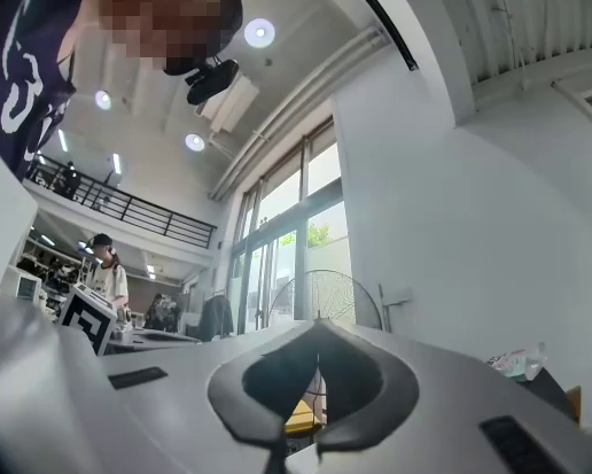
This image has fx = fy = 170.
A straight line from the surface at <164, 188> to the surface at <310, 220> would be 4.94 m long.
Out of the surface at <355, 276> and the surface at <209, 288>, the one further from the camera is the surface at <209, 288>.
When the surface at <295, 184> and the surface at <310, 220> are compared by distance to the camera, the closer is the surface at <310, 220>.
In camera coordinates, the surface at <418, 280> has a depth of 0.94 m.
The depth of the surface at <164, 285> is 4.55 m.
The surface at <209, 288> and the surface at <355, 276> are 4.25 m apart.
